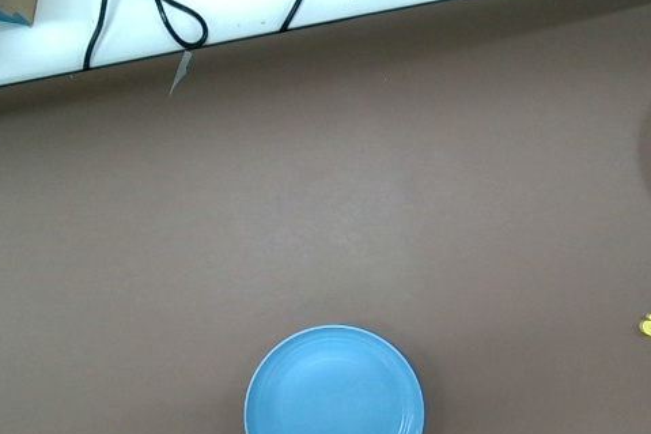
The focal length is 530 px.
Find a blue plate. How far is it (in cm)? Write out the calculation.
Pixel: (335, 397)
Edges: (245, 414), (423, 414)
Apparent size = 423 − 245 = 178 px
True size ≈ 19.7 cm
Depth = focal length × true size ÷ apparent size = 530 × 19.7 ÷ 178 = 58.7 cm
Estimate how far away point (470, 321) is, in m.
0.608
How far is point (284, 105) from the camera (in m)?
0.607
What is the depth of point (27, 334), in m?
0.597
